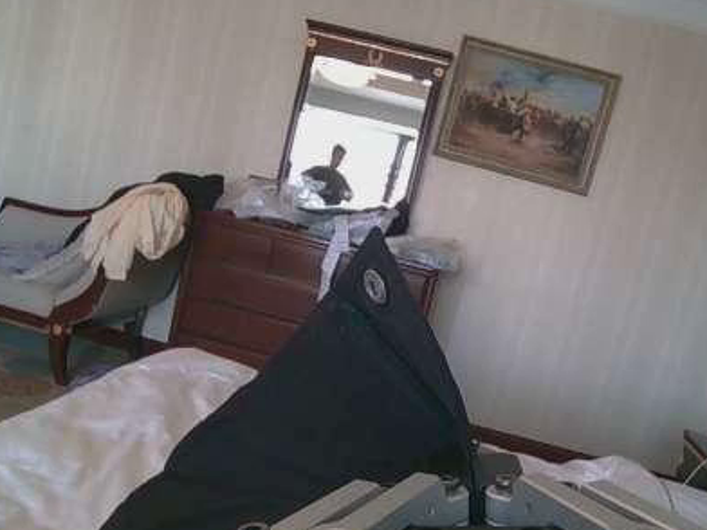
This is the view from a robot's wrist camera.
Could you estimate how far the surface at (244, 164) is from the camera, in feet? 12.6
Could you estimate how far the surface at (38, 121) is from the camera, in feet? 13.2
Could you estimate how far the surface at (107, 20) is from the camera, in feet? 12.9
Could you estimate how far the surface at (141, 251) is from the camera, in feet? 10.2
